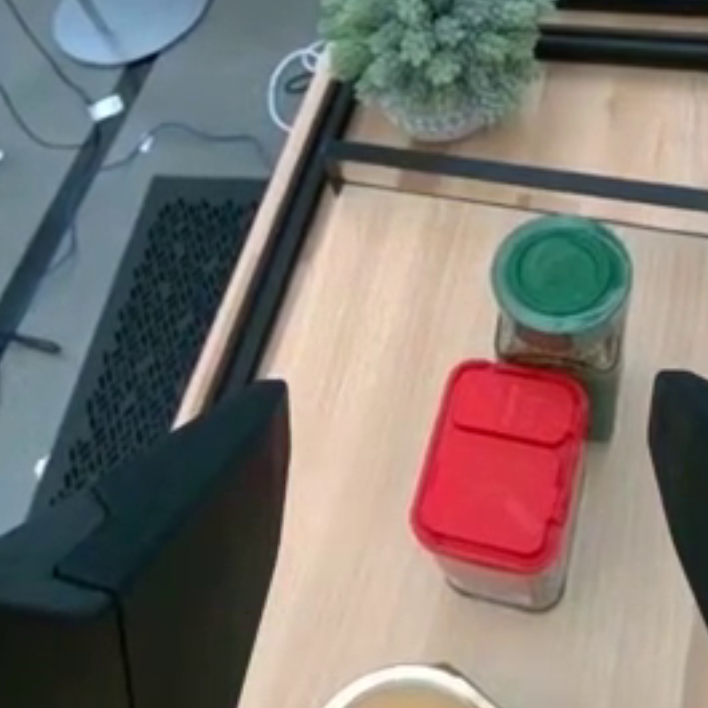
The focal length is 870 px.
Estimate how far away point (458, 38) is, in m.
0.532
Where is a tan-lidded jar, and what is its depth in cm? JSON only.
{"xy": [410, 698], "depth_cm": 22.0}
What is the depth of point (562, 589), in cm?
32.1
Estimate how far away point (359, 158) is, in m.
0.412
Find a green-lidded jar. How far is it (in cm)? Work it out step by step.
Pixel: (565, 265)
Endpoints: (502, 318), (621, 333)
Apparent span = √((621 - 502)² + (333 - 318)²) = 120 px
Real span ≈ 3.9 cm
Distance from the camera = focal length · real span / apparent span = 870 · 3.9 / 120 = 28.3 cm
